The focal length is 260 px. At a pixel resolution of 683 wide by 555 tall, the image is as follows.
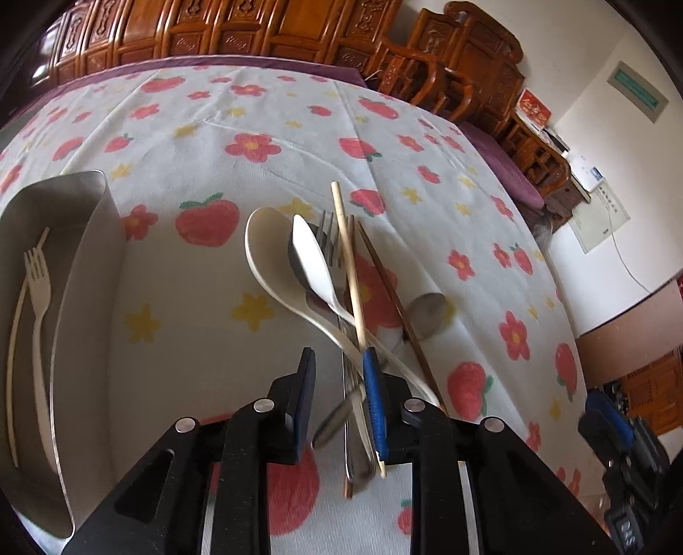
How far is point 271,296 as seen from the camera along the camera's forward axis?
0.532ft

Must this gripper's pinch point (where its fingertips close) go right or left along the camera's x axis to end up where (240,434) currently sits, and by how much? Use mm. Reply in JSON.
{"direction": "left", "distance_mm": 28}

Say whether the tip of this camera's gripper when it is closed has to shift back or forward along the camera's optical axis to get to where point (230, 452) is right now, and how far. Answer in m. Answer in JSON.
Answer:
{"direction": "back", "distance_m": 0.076}

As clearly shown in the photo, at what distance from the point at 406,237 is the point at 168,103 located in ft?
1.147

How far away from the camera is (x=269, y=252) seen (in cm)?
15.1

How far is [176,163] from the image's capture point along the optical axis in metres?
0.184

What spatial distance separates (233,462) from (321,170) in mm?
245

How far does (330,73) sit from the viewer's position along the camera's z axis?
2.306ft

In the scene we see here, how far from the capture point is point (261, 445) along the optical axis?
6.3 centimetres

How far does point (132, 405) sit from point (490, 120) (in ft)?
5.358

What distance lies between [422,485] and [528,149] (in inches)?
57.12

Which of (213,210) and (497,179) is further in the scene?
(497,179)

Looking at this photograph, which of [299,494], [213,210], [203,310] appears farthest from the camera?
[213,210]

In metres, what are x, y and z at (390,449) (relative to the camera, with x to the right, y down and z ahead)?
(0.014, 0.046, 0.065)

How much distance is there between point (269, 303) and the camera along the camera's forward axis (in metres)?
0.159

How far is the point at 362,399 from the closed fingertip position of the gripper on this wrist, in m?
0.033

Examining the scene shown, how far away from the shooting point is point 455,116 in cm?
56.8

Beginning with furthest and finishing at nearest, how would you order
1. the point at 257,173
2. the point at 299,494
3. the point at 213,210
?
the point at 257,173 → the point at 213,210 → the point at 299,494

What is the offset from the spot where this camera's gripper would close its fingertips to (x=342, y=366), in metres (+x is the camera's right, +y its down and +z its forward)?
(0.001, 0.012, 0.026)

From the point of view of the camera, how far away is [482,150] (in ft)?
2.430

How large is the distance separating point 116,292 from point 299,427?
0.147 meters

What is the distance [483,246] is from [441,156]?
18.6 centimetres

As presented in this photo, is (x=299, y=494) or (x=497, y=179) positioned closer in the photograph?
(x=299, y=494)

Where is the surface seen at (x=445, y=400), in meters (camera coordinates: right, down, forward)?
(0.076, 0.080, 0.168)

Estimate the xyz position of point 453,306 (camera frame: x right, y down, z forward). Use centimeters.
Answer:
(9.8, 1.4, 21.3)

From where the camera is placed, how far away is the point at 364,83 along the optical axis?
73.8 cm
